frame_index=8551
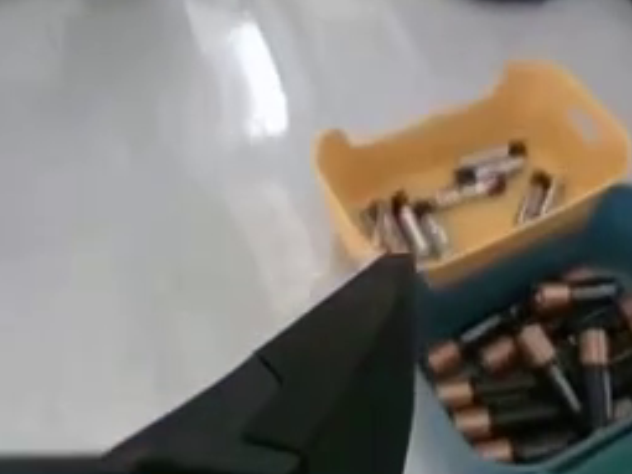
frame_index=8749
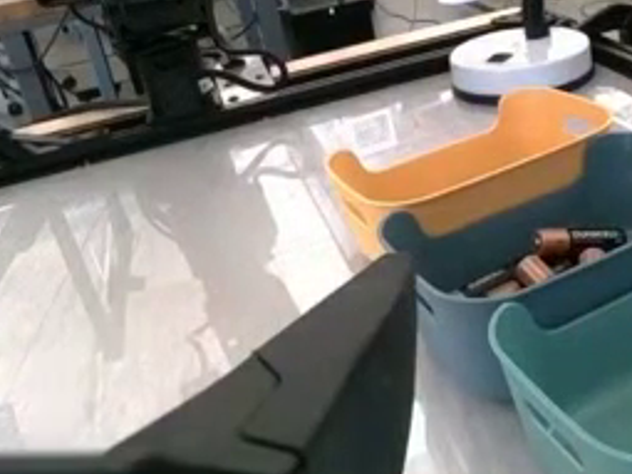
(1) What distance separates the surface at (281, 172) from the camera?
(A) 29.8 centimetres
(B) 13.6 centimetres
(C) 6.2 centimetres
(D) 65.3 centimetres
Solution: D
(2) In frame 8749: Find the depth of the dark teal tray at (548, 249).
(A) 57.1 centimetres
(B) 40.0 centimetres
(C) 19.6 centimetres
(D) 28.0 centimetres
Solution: B
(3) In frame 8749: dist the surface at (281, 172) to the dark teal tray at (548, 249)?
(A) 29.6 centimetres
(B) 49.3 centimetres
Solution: A
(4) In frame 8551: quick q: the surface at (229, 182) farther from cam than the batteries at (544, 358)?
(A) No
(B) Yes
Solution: B
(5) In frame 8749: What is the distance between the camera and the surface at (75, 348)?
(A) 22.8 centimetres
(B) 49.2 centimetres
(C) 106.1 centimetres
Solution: B
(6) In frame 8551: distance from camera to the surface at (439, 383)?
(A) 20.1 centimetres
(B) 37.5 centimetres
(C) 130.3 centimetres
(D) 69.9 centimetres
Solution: B
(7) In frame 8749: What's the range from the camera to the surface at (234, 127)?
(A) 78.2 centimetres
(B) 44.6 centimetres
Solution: A
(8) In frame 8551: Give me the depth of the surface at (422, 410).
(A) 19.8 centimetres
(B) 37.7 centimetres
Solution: B
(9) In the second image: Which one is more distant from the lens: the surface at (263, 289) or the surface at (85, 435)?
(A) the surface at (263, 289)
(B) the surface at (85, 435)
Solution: A
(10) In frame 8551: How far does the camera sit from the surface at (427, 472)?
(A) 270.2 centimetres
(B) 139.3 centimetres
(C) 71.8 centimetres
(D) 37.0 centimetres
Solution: D
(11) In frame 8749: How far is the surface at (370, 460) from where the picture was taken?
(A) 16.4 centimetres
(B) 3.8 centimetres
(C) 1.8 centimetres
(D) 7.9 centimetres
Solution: D
